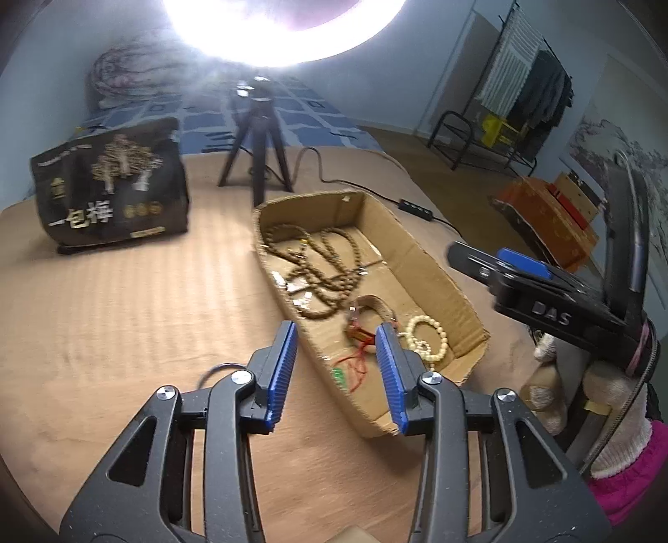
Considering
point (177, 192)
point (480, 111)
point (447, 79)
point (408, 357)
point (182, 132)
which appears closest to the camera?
point (408, 357)

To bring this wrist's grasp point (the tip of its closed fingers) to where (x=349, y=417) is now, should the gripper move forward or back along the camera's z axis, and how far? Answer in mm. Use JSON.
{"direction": "forward", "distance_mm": 74}

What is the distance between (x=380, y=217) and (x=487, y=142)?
204.4 centimetres

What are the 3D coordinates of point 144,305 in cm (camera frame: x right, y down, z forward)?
(-21.0, 4.6, 22.4)

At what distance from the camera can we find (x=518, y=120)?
63.36 inches

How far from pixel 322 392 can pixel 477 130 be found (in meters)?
2.188

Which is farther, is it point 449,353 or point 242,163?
point 242,163

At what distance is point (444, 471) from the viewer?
4.2cm

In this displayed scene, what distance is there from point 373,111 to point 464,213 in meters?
1.059

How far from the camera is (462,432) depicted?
5.3cm

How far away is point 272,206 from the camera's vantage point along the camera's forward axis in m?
0.285

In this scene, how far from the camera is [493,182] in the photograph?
1834 mm

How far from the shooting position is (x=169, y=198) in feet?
0.846

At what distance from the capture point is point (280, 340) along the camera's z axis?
0.102 meters

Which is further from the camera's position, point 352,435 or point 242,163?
point 242,163

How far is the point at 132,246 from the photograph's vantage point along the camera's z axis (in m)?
0.264

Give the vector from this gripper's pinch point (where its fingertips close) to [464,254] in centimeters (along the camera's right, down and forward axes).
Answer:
(8.8, -4.1, 2.9)

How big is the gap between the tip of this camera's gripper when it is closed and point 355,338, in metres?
0.133

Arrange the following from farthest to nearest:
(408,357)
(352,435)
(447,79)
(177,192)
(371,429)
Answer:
1. (447,79)
2. (177,192)
3. (352,435)
4. (371,429)
5. (408,357)

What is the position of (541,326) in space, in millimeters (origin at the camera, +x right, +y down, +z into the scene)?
(113, 34, 104)

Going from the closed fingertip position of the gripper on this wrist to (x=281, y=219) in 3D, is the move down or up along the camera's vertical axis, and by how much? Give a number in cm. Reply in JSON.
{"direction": "up", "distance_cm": 8.8}

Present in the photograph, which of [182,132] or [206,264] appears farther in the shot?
[182,132]

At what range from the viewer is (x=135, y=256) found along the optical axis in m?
0.257

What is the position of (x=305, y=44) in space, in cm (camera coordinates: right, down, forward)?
(-3.2, -23.9, 20.3)

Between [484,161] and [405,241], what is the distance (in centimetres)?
252.3

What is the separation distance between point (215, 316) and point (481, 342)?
0.291 meters

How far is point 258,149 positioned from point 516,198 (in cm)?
165.1
